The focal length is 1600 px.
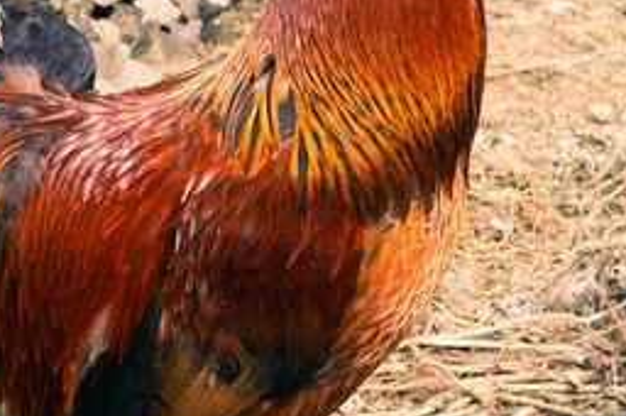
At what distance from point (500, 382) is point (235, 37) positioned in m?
2.34

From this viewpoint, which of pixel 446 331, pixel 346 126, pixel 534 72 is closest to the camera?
pixel 346 126

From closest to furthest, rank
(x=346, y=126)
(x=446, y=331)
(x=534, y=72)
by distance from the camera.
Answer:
1. (x=346, y=126)
2. (x=446, y=331)
3. (x=534, y=72)

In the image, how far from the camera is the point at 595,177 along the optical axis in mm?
5788

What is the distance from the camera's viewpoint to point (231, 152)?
346 cm

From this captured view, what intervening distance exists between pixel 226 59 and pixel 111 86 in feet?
6.58

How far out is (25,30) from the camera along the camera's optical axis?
4214 mm

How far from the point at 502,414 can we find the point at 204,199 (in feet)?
5.02

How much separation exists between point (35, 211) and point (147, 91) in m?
0.43

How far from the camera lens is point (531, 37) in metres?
6.90

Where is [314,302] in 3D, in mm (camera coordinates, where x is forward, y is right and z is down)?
(3413, 2, 201)

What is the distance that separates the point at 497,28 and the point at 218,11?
49.7 inches

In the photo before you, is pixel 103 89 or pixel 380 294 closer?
pixel 380 294

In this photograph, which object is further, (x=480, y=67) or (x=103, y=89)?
(x=103, y=89)

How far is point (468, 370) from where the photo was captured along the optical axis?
15.7ft

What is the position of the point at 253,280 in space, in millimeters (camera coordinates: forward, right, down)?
(3416, -128, 154)

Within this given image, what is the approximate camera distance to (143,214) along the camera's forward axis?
3501 mm

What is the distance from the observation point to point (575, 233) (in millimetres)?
5507

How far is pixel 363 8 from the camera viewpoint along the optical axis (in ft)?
11.1

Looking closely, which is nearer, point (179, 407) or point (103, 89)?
point (179, 407)

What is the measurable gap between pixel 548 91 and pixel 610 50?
512 mm

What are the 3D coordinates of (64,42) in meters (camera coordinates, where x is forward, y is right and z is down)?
(4.27, -0.67, -0.45)

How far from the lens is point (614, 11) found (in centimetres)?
719
